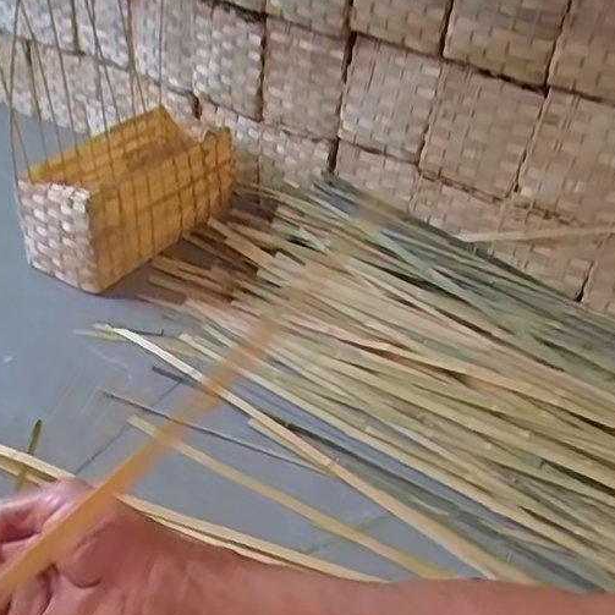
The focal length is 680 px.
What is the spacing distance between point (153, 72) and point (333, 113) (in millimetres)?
499

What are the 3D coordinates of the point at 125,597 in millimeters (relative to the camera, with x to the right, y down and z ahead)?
(-77, 123, 288)

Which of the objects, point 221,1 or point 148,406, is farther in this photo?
point 221,1

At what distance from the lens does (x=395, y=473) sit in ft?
3.34

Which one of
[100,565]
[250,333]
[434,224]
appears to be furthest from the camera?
[434,224]

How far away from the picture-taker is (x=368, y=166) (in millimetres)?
1441

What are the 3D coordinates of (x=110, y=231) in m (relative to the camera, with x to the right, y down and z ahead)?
(-0.367, -0.141, 1.264)

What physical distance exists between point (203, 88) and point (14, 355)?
0.76 m

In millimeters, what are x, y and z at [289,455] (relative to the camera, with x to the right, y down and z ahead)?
(-28, 224, 1027)

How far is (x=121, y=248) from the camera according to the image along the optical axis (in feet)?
4.27

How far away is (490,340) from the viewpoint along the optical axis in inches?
46.89

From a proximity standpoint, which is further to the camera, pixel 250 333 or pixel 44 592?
pixel 250 333

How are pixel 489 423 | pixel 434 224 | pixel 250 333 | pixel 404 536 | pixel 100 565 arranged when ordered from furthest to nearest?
1. pixel 434 224
2. pixel 250 333
3. pixel 489 423
4. pixel 404 536
5. pixel 100 565

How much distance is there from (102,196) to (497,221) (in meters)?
0.74

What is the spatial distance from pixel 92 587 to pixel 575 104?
3.757 ft

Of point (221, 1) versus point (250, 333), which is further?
point (221, 1)

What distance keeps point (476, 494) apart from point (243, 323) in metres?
0.51

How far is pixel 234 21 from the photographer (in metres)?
1.45

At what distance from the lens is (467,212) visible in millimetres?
1333

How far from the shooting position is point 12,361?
115.1cm

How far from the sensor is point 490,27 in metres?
1.26

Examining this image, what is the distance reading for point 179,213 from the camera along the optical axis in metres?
1.43

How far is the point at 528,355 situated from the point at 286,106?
730mm
